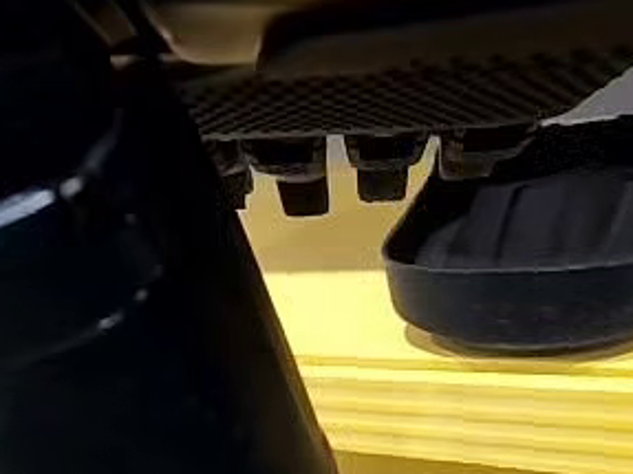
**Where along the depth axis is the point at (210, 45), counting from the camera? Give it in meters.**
Depth: 0.062 meters.

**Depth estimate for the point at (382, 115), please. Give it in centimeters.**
Its depth is about 8.1 centimeters.

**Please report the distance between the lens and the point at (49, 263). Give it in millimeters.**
The point at (49, 263) sits about 55 millimeters away.

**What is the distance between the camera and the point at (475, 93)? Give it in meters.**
Looks like 0.074 meters.

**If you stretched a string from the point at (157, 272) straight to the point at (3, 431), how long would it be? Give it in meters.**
About 0.021 meters apart.

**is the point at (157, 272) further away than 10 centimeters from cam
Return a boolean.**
False

